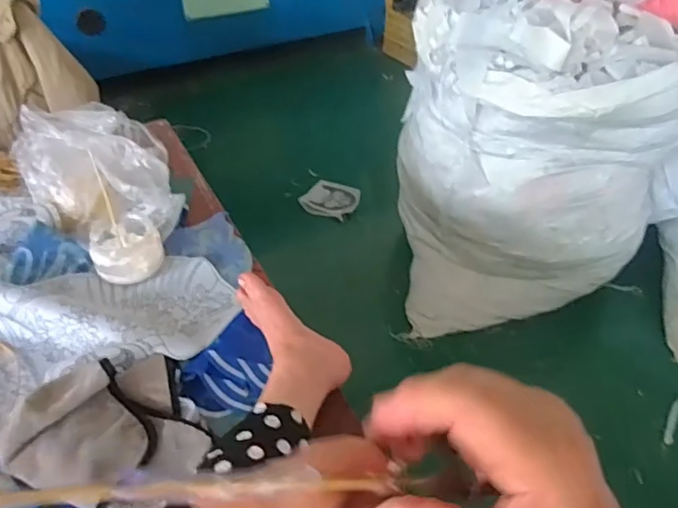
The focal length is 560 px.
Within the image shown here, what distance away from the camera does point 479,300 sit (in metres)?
1.719

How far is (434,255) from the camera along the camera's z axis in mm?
1747

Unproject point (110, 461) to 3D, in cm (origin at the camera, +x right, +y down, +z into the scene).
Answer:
(-26.8, 24.3, 65.1)

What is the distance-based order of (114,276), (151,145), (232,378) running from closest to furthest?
(232,378) → (114,276) → (151,145)

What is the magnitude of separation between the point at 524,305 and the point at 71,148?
1.282 m

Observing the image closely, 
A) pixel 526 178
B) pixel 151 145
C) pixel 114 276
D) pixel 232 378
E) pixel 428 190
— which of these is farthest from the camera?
pixel 428 190

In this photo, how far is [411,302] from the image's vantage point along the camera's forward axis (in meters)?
1.767

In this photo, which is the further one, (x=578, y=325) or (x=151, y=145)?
(x=578, y=325)

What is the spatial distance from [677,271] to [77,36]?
259.1 centimetres

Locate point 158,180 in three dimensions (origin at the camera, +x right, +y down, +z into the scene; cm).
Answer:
(-32.8, -13.3, 101.2)

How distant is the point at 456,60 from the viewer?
1314mm

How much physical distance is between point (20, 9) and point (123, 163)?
0.736 metres

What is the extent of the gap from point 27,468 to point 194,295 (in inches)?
13.45

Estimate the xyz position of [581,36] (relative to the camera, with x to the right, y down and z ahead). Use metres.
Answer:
(0.522, -0.468, 1.196)

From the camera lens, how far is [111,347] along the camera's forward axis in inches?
31.14

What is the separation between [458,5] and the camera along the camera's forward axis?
140.3 centimetres

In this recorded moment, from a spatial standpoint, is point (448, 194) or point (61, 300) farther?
point (448, 194)

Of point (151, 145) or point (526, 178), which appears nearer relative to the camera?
point (151, 145)

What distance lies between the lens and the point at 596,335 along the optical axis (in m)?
1.741

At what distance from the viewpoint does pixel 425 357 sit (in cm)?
170.2

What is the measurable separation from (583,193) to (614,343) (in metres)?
0.596

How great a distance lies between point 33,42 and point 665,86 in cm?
151.6

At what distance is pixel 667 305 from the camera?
1.756 meters
